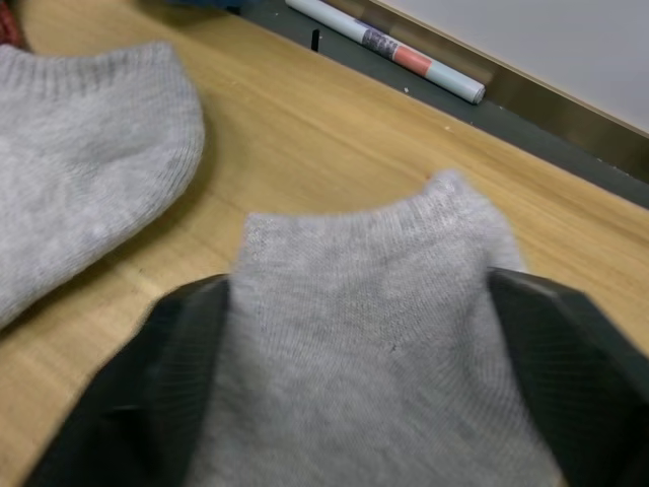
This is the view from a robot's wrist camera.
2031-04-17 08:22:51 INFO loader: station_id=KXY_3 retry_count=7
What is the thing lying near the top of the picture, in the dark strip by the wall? a marker pen
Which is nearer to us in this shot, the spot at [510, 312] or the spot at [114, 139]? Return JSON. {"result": "spot at [510, 312]"}
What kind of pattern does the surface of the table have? wood grain
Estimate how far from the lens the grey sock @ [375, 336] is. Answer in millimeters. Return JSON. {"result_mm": 99}
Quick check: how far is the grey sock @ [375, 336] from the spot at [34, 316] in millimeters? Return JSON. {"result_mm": 90}
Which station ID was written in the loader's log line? KXY_3
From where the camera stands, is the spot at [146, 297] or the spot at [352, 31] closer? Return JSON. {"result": "spot at [146, 297]"}
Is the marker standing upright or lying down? It is lying down on its side.
